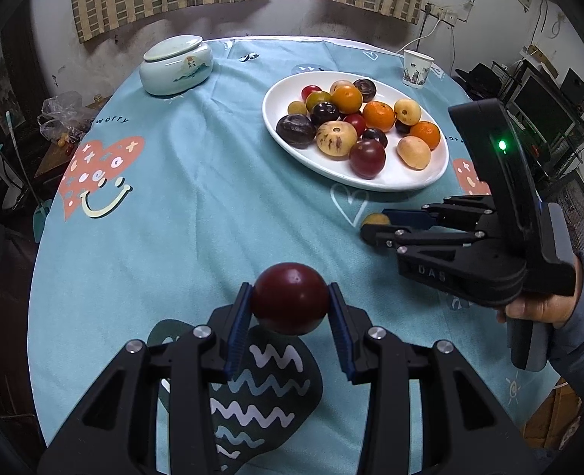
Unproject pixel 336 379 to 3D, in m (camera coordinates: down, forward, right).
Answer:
(0.112, 0.158, 0.035)

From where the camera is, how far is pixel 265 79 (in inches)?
12.87

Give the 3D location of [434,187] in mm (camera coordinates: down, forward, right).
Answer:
(-62, 255, 184)

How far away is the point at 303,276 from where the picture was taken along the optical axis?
0.358ft

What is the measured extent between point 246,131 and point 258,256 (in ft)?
0.530

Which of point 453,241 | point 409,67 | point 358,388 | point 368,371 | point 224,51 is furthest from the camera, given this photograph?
point 224,51

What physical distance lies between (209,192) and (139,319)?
0.458 ft

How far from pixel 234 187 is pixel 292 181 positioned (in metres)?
0.060

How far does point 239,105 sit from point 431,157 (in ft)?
0.907

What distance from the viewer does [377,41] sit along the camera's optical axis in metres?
0.777

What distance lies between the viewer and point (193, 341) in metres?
0.072

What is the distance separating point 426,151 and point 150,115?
0.391m

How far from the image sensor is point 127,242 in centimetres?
18.6

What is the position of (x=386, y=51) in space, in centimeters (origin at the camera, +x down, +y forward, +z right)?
(-52.6, 46.7, 27.5)

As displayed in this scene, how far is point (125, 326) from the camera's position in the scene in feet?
0.506

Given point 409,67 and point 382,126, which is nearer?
point 382,126

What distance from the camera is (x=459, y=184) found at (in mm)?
265

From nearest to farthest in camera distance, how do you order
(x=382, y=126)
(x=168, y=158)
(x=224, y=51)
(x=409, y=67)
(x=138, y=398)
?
1. (x=138, y=398)
2. (x=168, y=158)
3. (x=382, y=126)
4. (x=409, y=67)
5. (x=224, y=51)

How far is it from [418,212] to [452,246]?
79 millimetres

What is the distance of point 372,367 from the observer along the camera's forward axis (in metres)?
0.066

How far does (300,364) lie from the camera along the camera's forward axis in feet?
0.522

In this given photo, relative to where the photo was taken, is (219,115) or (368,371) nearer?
(368,371)

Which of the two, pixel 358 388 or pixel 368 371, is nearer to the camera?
pixel 368 371
